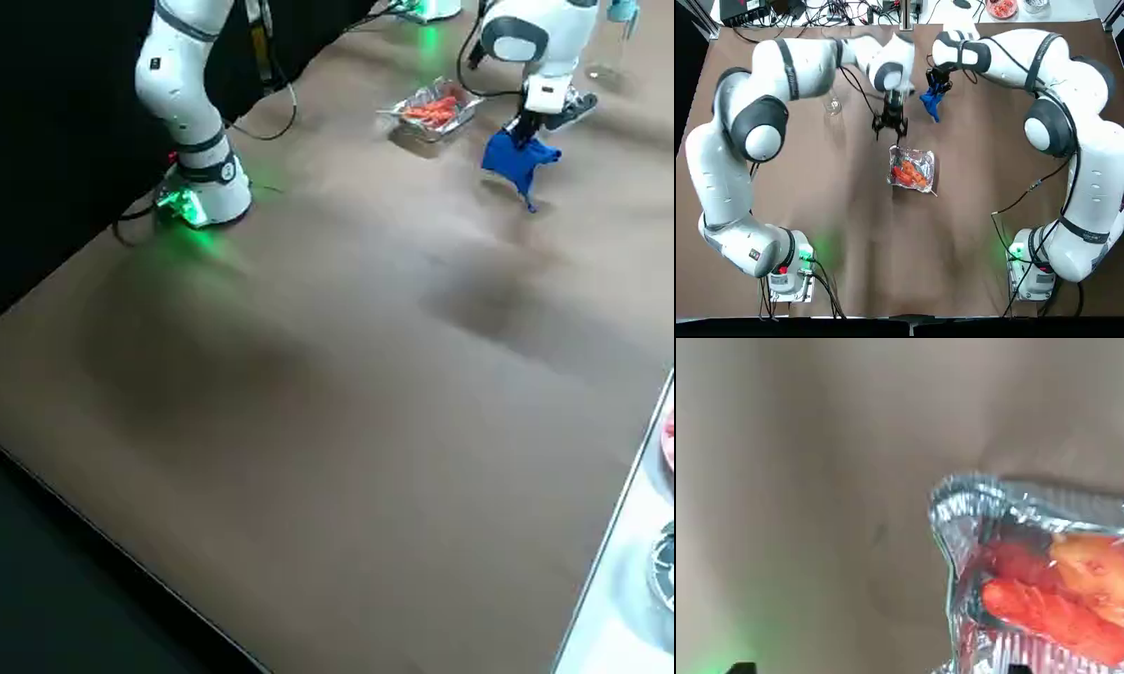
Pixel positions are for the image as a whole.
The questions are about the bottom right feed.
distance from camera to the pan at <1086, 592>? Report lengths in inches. 9.5 inches
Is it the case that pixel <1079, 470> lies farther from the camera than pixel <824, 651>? no
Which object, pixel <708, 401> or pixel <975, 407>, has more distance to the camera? pixel <708, 401>
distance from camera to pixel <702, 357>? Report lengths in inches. 9.9 inches
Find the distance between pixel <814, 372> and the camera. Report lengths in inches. 9.5 inches
